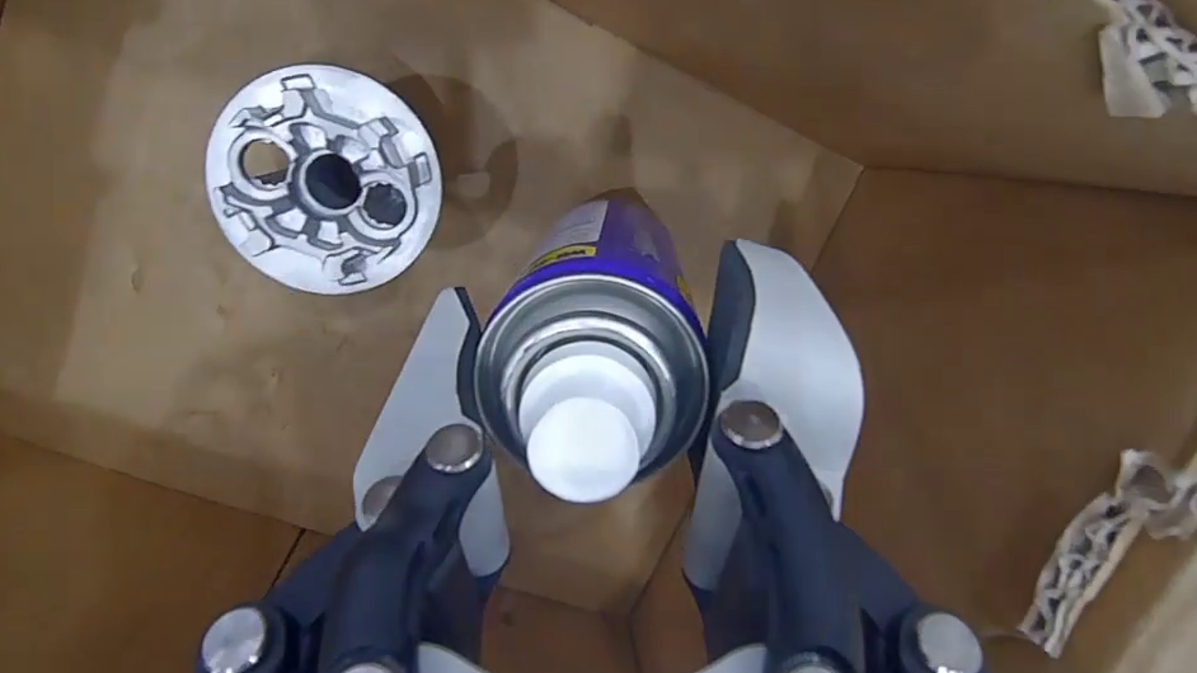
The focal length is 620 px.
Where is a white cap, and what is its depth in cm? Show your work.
Location: (590, 398)
Edges: (587, 340), (587, 502)
Span in the image = 502 - 340 = 162 px
Physical span: about 2.3 cm
Distance from the camera = focal length * physical span / span in the image = 620 * 2.3 / 162 = 8.8 cm
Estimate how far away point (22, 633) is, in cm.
15.4
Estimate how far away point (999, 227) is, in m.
0.16
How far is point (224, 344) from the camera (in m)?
0.22
